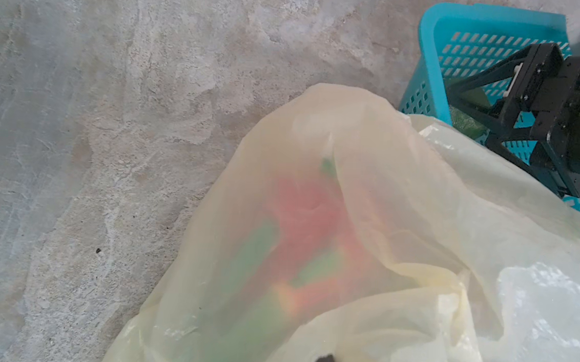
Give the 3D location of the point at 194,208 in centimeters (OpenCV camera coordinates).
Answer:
(-7.3, 2.0, 28.6)

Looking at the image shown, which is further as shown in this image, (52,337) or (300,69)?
(300,69)

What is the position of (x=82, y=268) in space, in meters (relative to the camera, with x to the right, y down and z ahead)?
(-0.144, 0.057, 0.265)

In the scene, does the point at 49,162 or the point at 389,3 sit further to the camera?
the point at 389,3

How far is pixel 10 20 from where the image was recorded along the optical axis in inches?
11.28

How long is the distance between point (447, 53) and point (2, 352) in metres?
0.40

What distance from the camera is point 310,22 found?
1.122 ft

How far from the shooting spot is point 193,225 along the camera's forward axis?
257 mm

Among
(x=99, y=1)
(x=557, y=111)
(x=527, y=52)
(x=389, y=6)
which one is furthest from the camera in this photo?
(x=389, y=6)

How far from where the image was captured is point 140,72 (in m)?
0.30

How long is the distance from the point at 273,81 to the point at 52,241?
204 millimetres

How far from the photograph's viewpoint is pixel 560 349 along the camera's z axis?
0.366 feet

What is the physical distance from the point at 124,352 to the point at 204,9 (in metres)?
0.27

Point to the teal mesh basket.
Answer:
(491,15)

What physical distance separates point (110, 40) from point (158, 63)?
39 mm

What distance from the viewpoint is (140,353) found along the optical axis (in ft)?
0.81

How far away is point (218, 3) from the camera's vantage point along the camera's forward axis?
12.76 inches

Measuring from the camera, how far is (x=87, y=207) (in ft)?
0.89
